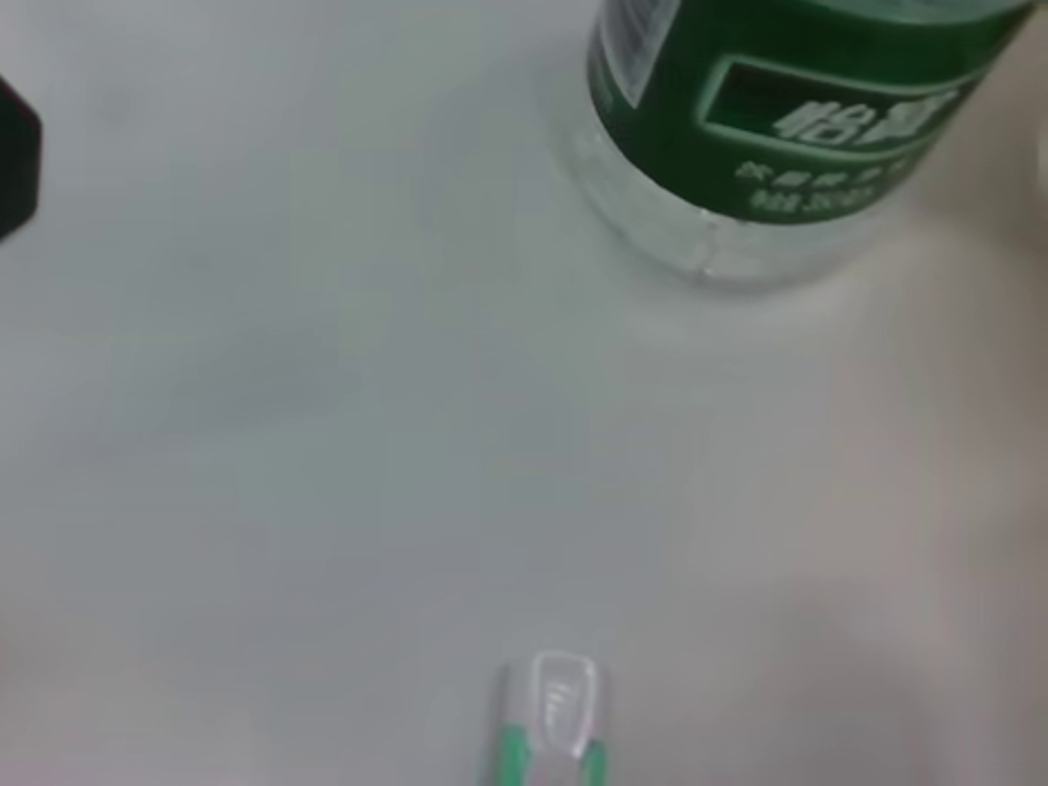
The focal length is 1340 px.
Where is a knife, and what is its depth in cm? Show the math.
Pixel: (552, 722)
Endpoints: (497, 719), (601, 719)
Size in pixels = 601 - 497 = 104 px
Actual size ~ 1.5 cm
Depth = focal length * actual size / size in pixels = 1340 * 1.5 / 104 = 19.3 cm
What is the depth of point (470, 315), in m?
0.238
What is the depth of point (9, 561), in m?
0.215
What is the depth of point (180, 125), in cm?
25.4
